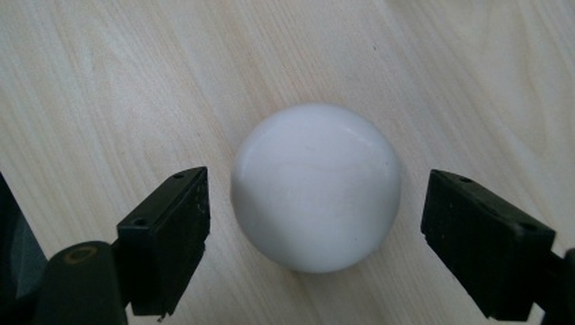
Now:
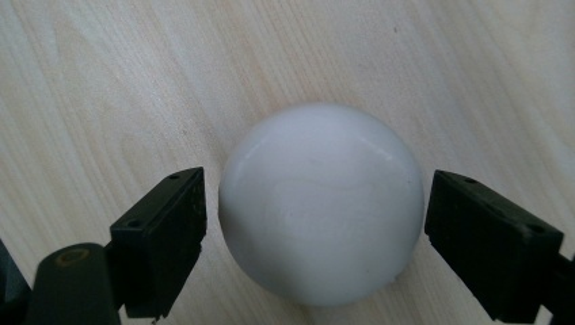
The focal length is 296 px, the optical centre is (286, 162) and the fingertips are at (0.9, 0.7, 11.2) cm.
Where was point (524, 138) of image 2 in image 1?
[486, 136]
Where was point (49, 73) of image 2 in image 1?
[84, 86]
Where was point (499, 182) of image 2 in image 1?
[469, 173]
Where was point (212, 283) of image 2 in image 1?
[220, 268]
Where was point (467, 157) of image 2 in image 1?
[439, 153]
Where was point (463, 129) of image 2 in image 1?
[435, 128]
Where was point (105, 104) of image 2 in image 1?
[130, 112]
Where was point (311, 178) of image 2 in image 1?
[307, 161]
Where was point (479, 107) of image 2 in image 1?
[447, 110]
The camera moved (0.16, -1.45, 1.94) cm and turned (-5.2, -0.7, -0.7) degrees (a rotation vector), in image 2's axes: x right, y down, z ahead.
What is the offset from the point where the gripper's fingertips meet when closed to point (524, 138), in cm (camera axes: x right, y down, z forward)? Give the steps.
In image 1: (486, 136)
Lens distortion: small
Without the rotation = (486, 136) rotated by (5.2, 0.7, 0.7) degrees = (494, 111)
Disparity in x = 494 − 524 = -30 px
Pixels from centre = 494 − 286 = 208 px
Depth = (focal length × move right − pixels from centre × move ahead) ÷ disparity = (296 × 0.16 − 208 × 1.94) ÷ (-30) = (47.36 − 403.52) ÷ (-30) = -356.16 ÷ (-30) = 11.9 cm
Right of the camera = (x − centre x) × depth ÷ focal length = (524 − 286) × 11.9 ÷ 296 = 9.6 cm
Down from the camera = (y − centre y) × depth ÷ focal length = (138 − 162) × 11.9 ÷ 296 = -1.0 cm
Offset = (right, down, depth) − fingertips = (9.6, -1.0, 11.9) − (0.9, 0.7, 11.2) = (8.7, -1.7, 0.7) cm
Would the fingertips close on that exact spot? no
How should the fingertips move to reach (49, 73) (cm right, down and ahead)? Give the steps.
In image 1: (84, 86)
Lens distortion: small
Without the rotation = (84, 86) rotated by (5.2, 0.7, 0.7) degrees = (85, 55)
Disparity in x = 85 − 49 = 36 px
Pixels from centre = 85 − 286 = -201 px
Depth = (focal length × move right − pixels from centre × move ahead) ÷ disparity = (296 × 0.16 − (-201) × 1.94) ÷ 36 = (47.36 − (-389.94)) ÷ 36 = 437.3 ÷ 36 = 12.1 cm
Right of the camera = (x − centre x) × depth ÷ focal length = (49 − 286) × 12.1 ÷ 296 = -9.7 cm
Down from the camera = (y − centre y) × depth ÷ focal length = (73 − 162) × 12.1 ÷ 296 = -3.6 cm
Offset = (right, down, depth) − fingertips = (-9.7, -3.6, 12.1) − (0.9, 0.7, 11.2) = (-10.6, -4.3, 0.9) cm
Would the fingertips close on that exact spot? no
